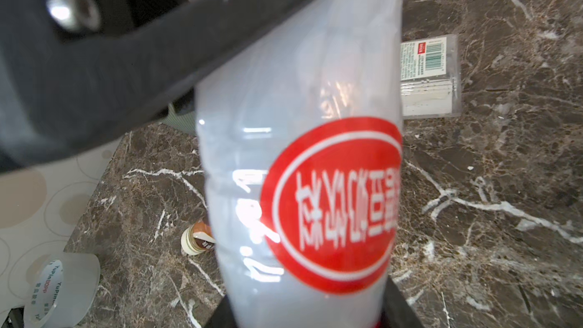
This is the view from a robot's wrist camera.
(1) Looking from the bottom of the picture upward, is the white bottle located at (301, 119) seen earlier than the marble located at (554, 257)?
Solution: no
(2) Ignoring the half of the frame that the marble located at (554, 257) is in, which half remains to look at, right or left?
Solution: left
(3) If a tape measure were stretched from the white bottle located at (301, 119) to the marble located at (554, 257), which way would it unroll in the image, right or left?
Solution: right
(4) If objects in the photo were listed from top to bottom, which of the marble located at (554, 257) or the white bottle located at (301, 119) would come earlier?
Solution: the white bottle
